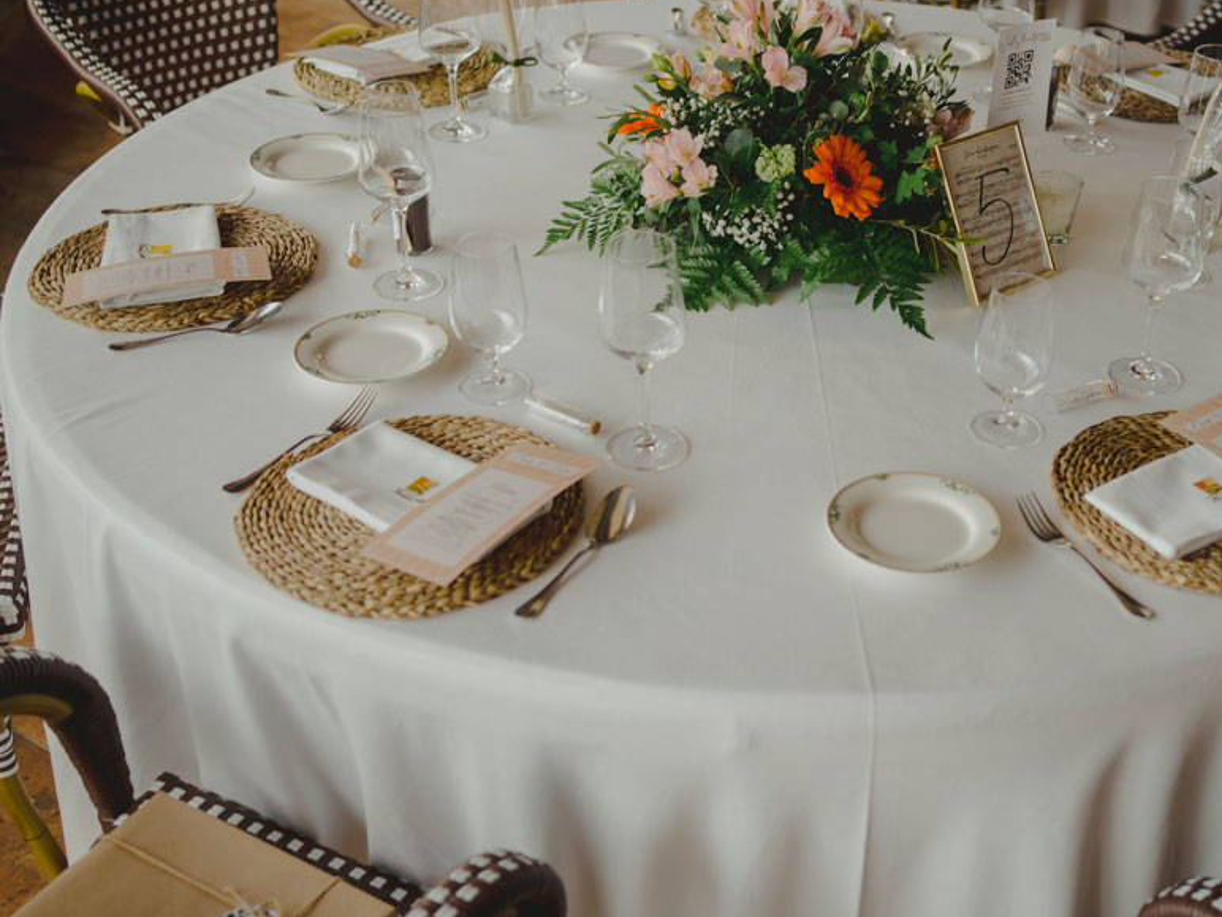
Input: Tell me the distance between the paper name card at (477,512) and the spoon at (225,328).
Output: ~0.45 meters
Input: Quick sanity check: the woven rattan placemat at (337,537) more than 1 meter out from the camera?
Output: yes
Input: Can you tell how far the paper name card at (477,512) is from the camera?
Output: ~1.67 meters
